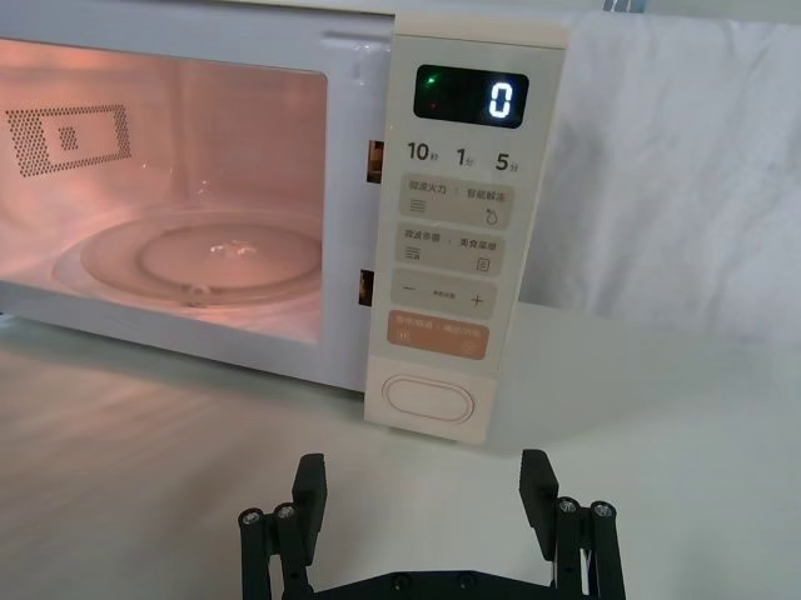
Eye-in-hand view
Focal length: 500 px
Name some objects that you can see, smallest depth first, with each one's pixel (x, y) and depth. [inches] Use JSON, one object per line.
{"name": "white microwave oven", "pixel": [346, 199], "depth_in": 10.8}
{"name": "glass turntable plate", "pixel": [210, 258], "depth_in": 18.0}

